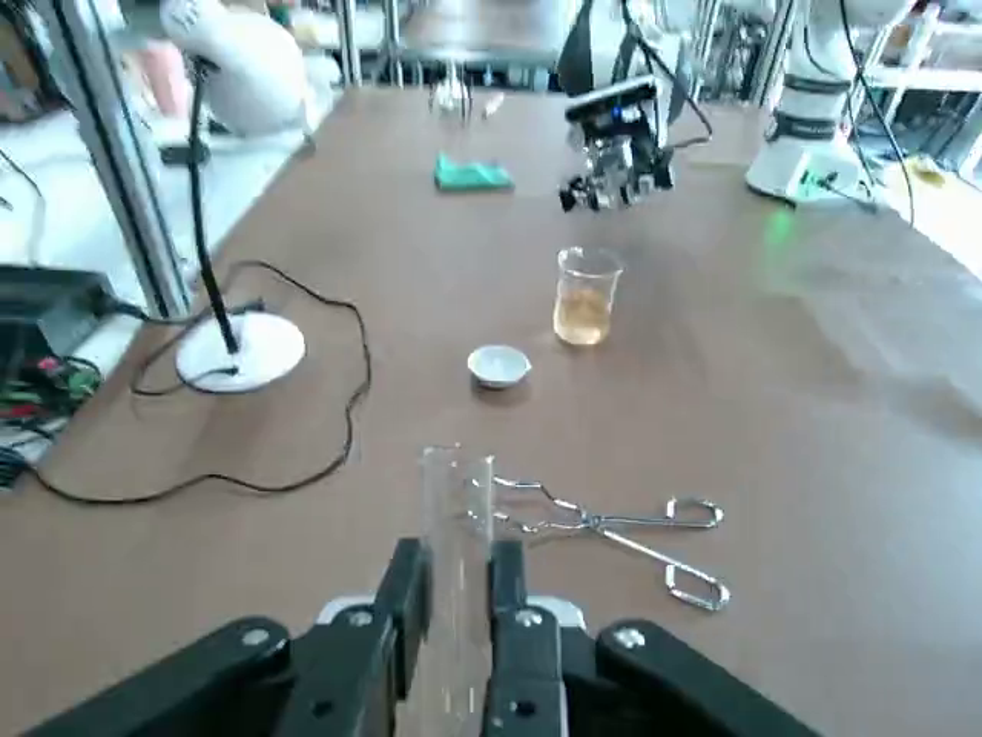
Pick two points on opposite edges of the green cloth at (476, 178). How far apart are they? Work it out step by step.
True size ≈ 15.4 cm
Endpoints: (434, 170), (511, 186)
Apparent size = √((511 − 434)² + (186 − 170)²) = 79 px
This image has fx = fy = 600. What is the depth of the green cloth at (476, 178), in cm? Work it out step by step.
Depth = focal length × true size ÷ apparent size = 600 × 15.4 ÷ 79 = 117.0 cm
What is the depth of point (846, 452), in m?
0.60
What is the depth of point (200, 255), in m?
0.57
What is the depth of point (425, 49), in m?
2.17
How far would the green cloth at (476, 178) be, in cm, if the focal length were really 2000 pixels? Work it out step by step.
Depth = focal length × true size ÷ apparent size = 2000 × 15.4 ÷ 79 = 389.9 cm
